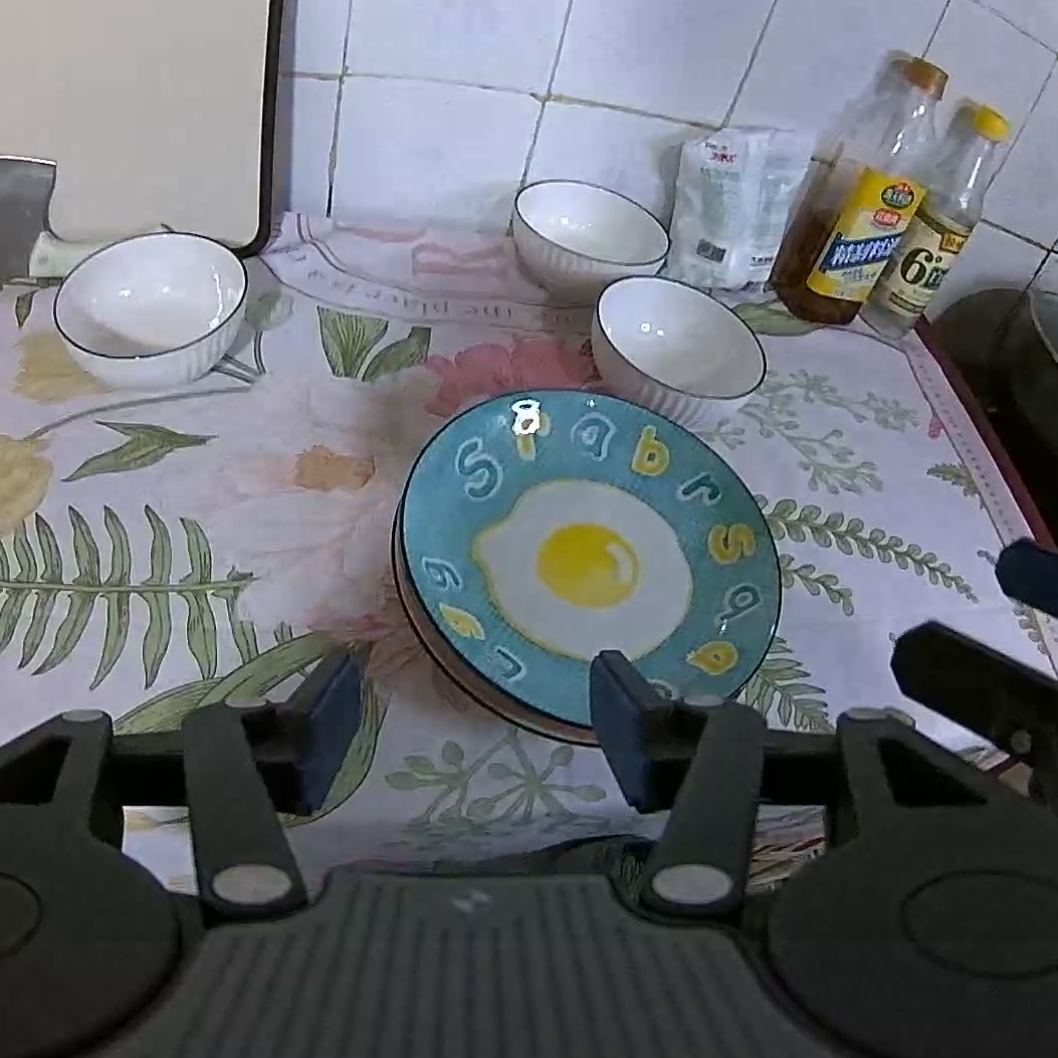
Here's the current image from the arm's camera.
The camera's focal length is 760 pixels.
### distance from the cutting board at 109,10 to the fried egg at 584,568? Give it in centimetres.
approx. 45.8 centimetres

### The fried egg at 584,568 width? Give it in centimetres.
approx. 10.9 centimetres

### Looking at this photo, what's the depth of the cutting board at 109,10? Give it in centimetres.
approx. 37.4 centimetres

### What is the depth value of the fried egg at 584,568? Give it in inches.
approx. 15.5 inches

